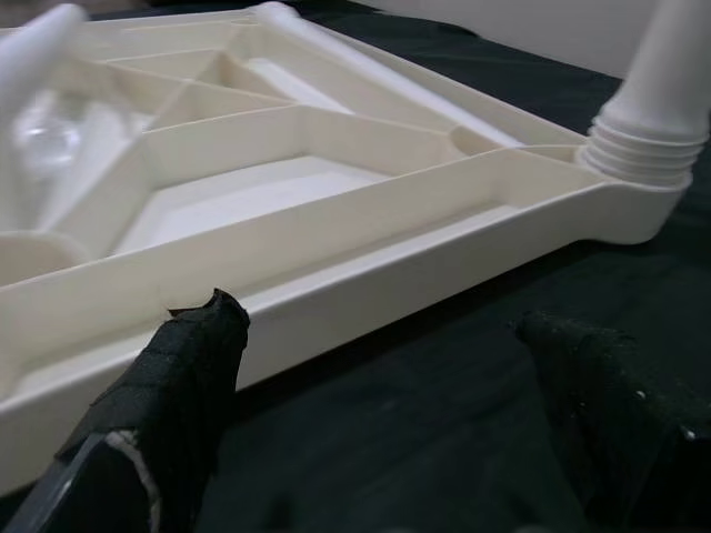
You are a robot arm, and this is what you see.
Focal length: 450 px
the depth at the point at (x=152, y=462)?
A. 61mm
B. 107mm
A

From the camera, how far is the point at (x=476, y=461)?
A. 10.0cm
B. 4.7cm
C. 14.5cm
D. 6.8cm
C

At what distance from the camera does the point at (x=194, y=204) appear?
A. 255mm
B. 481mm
A

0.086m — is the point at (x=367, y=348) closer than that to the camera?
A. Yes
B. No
B

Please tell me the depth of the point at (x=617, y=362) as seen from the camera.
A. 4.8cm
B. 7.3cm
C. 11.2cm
B

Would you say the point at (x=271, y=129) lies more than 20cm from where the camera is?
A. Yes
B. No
A

